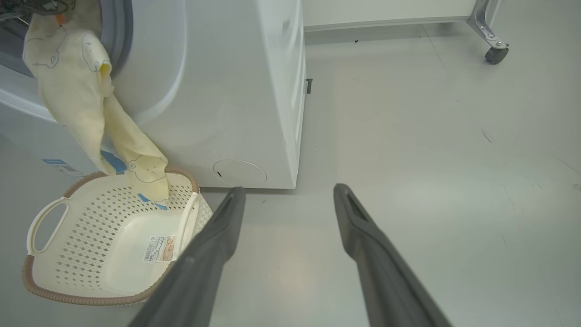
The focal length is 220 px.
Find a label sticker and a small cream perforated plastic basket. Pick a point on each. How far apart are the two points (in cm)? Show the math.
Label sticker: at (160, 245), depth ~ 47.6 cm
Small cream perforated plastic basket: at (96, 268), depth ~ 45.3 cm
Gap across the image ~ 13.6 cm
Depth gap = 47.6 - 45.3 = 2.3 cm
Distance = sqrt(gap across the image**2 + depth gap**2) = sqrt(13.6**2 + 2.3**2) = 13.8 cm
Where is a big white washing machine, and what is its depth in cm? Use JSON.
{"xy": [206, 55], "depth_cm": 24.8}
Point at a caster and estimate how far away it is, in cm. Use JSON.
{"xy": [495, 56], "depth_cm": 68.6}
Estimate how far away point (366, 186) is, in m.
0.502
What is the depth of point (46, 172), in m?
0.653
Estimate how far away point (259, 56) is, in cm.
24.5
